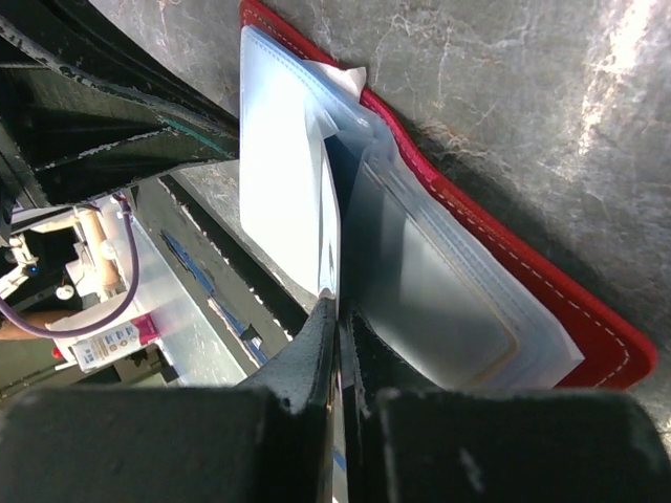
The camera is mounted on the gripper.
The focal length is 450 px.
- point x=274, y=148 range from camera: 0.164 meters.
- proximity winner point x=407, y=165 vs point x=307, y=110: Point x=407, y=165.
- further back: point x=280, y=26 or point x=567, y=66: Point x=280, y=26.
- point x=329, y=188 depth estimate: 0.139 meters.
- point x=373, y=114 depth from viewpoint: 0.123 meters.
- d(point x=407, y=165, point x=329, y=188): 0.030 meters.
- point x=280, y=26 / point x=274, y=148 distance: 0.040 meters.
